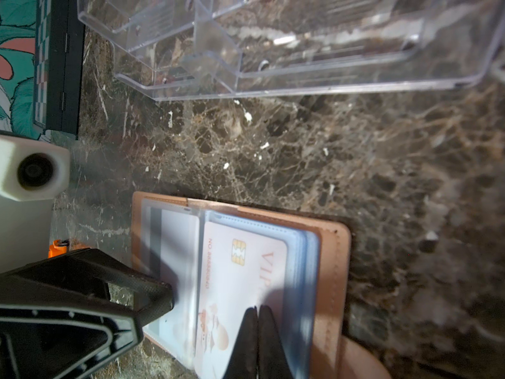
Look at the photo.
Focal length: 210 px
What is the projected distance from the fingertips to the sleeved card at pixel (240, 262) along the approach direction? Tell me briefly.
20 mm.

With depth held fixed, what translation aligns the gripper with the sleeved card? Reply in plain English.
Needs 7 mm left and 12 mm up to point at the sleeved card.

